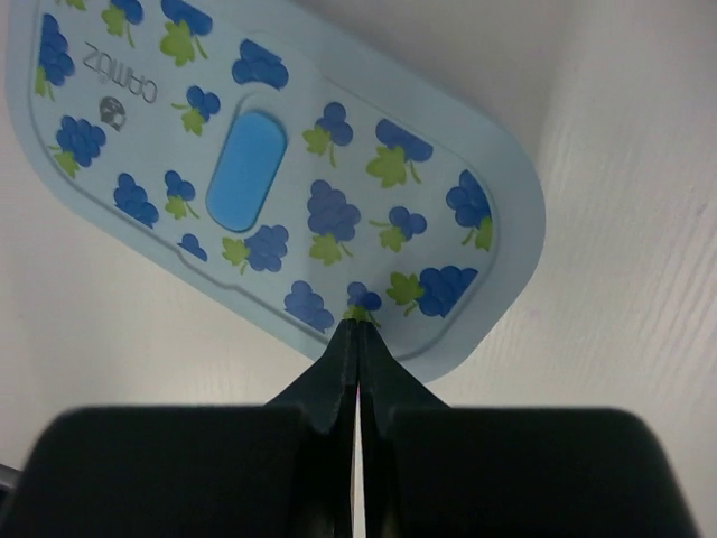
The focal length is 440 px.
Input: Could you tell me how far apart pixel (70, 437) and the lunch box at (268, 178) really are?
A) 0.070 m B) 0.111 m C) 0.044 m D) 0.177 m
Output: B
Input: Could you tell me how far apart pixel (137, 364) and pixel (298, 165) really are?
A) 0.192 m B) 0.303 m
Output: A
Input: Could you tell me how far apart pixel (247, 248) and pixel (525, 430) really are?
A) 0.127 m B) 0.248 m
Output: A
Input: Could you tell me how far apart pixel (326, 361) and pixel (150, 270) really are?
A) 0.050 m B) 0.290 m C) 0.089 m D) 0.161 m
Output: D
